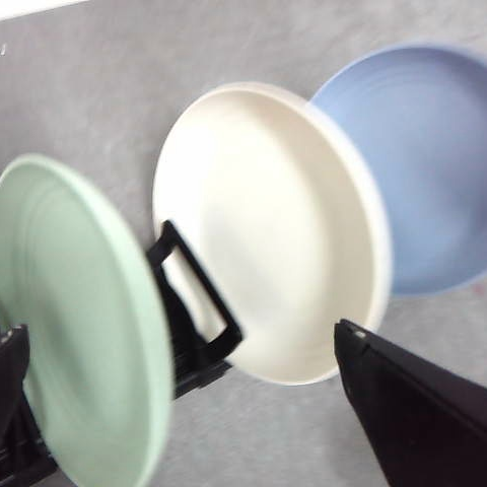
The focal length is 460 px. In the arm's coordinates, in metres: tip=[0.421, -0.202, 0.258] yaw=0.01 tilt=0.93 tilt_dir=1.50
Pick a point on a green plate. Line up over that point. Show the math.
Green plate: pixel (79, 324)
Going straight down, the gripper lands at: (164, 405)
Gap right in the picture: about -0.048 m
Gap up in the picture: about 0.062 m
Picture right, in the arm's axes = (cos(yaw), sin(yaw)) = (cos(0.01), sin(0.01)) = (1.000, 0.010)
Picture up, in the arm's axes = (-sin(yaw), cos(yaw)) = (-0.010, 1.000)
Move = gap right * picture right + gap up * picture up = -0.048 * (1.000, 0.010) + 0.062 * (-0.010, 1.000) = (-0.049, 0.062) m
New position = tip + move = (0.421, -0.202) + (-0.049, 0.062) = (0.372, -0.140) m
Length of the move = sqrt((-0.049)^2 + 0.062^2) = 0.079 m
Already lined up (within 0.02 m)? 0.079 >= 0.02, so no
